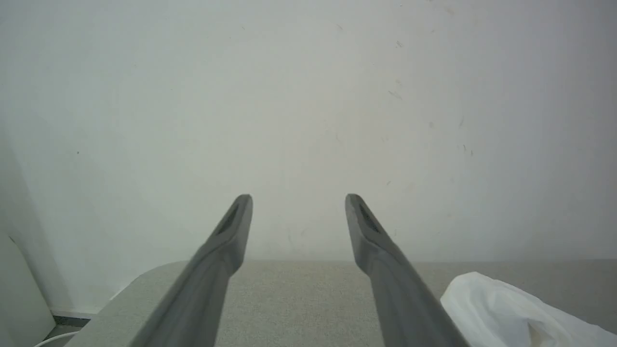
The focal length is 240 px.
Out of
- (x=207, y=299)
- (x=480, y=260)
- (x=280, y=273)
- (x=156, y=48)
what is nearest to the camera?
(x=207, y=299)

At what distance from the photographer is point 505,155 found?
0.526 meters

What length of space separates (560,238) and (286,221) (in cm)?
70.1

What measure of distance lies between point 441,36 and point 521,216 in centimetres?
46.8

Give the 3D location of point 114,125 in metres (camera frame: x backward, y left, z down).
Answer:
(-0.556, 0.458, -0.103)

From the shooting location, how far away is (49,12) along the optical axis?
49.4cm

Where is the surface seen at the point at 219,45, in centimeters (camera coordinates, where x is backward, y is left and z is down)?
(-50.0, 18.5, -26.1)

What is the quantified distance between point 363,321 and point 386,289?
301 millimetres

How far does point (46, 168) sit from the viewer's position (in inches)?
23.45

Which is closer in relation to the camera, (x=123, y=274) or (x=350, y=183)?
(x=350, y=183)

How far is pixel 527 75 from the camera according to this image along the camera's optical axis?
1.570ft

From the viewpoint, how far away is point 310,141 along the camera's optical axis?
54.3cm

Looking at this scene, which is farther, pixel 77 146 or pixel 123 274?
pixel 123 274

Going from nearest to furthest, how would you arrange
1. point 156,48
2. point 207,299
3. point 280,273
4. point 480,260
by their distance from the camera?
point 207,299 → point 280,273 → point 156,48 → point 480,260

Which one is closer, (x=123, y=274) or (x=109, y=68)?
(x=109, y=68)

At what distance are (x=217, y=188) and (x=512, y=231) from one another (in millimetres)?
739

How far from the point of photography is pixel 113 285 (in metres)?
0.693

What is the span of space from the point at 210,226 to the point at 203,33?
453mm

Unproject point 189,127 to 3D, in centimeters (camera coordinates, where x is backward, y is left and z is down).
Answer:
(-54.9, 27.0, -9.4)

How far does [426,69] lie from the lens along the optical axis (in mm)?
489

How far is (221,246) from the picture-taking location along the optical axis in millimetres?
74

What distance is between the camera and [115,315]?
0.350m

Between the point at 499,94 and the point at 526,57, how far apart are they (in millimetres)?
89
